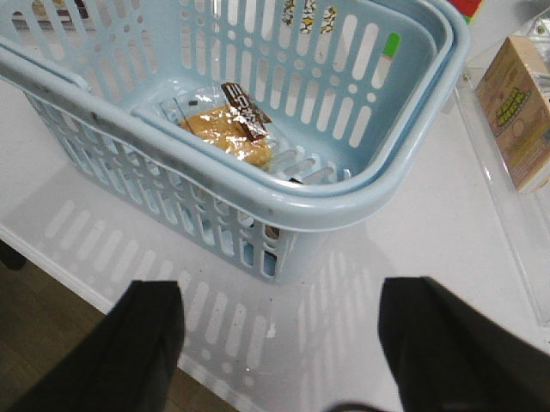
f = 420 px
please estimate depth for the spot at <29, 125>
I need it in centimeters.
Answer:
About 45.4 centimeters
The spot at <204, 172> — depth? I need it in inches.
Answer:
About 8.2 inches
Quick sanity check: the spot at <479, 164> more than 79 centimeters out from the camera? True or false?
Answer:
False
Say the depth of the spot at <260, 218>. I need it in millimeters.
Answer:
About 213 millimeters
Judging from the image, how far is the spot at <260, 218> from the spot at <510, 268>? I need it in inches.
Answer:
About 12.1 inches
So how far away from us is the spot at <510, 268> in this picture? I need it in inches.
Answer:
About 16.0 inches
